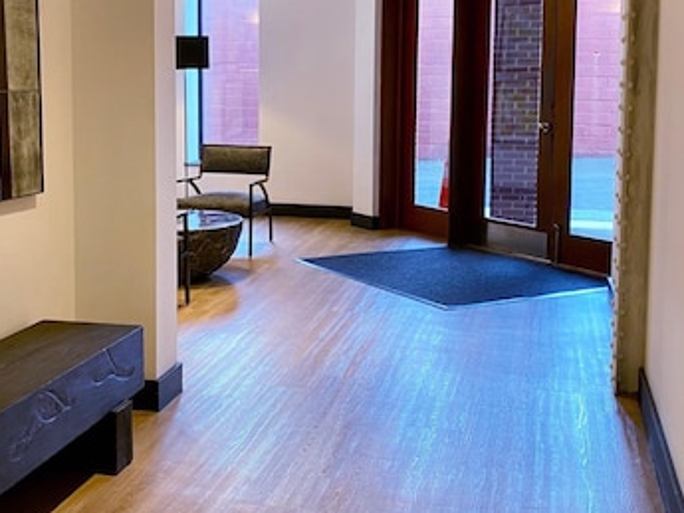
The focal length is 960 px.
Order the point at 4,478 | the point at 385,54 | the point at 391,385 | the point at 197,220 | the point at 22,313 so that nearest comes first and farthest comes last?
the point at 4,478, the point at 22,313, the point at 391,385, the point at 197,220, the point at 385,54

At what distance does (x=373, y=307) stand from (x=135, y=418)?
2.16 metres

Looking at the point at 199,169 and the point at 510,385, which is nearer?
the point at 510,385

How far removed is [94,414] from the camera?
10.7 feet

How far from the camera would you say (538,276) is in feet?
21.7

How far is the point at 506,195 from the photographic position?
7.29 meters

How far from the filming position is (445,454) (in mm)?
3679

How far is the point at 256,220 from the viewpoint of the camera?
897 cm

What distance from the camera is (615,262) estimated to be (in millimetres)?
4369

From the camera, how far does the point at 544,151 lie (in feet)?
22.6

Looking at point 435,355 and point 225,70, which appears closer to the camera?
point 435,355

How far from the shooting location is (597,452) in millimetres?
3735

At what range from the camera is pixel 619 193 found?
4264mm

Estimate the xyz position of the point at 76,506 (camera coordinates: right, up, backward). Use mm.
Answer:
(-875, -819, -3185)

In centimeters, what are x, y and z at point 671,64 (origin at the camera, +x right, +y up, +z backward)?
(120, 71, -359)

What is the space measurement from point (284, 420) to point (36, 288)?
1128 millimetres

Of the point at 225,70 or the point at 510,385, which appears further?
the point at 225,70

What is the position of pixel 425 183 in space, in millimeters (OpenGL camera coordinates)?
(691, 618, -8131)

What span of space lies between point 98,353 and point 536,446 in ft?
5.50

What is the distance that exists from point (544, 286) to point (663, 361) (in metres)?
2.72

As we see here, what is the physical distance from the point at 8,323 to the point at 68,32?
46.9 inches

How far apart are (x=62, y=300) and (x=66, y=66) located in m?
0.96

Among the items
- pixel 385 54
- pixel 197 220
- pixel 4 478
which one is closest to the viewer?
pixel 4 478
